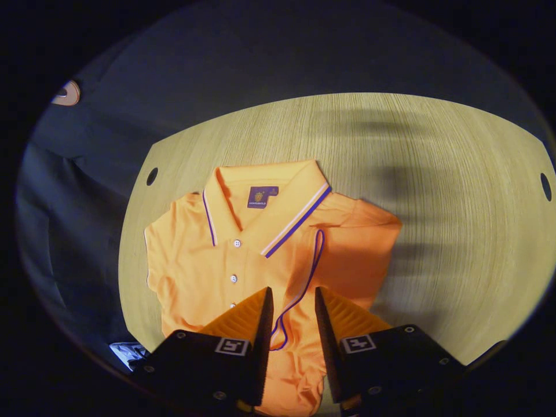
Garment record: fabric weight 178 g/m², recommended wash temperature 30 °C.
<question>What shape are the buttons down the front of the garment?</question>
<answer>Small and round</answer>
<question>What distance separates the wooden table at pixel column 436, row 202 from the camera? Round it.</question>
<answer>0.14 meters</answer>
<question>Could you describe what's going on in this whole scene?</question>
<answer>An orange polo shirt with purple and white trim lies partly bunched up on a pale wood-grain table. Two gripper fingers with black mounts reach in from the bottom of the view, over the shirt. The area around the table is dark.</answer>
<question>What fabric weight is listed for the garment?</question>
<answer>The listed fabric weight is 178 g/m².</answer>
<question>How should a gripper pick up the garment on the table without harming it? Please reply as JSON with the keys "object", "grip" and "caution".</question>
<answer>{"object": "orange polo shirt", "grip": "pinch a fold of the fabric gently and lift slowly", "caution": "avoid pulling on the buttons or stretching the collar"}</answer>
